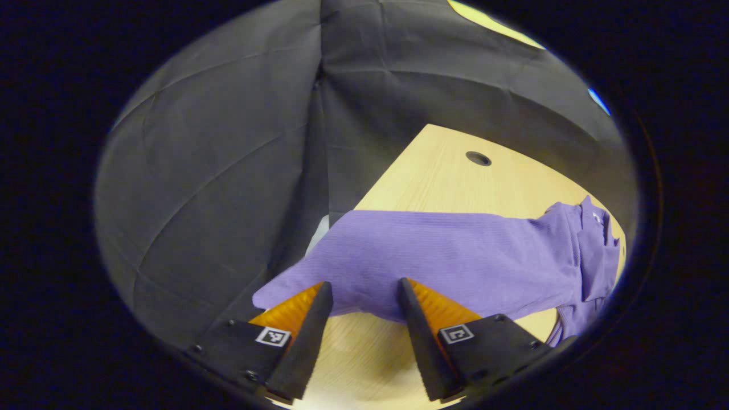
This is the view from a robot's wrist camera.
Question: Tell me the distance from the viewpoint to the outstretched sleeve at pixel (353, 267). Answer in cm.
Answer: 15.3

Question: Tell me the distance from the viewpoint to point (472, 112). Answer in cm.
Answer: 33.7

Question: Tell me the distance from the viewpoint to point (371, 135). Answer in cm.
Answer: 54.7

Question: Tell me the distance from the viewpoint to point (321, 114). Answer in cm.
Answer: 52.5

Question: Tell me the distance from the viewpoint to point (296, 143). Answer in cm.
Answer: 51.0

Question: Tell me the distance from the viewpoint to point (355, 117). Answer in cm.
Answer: 52.2

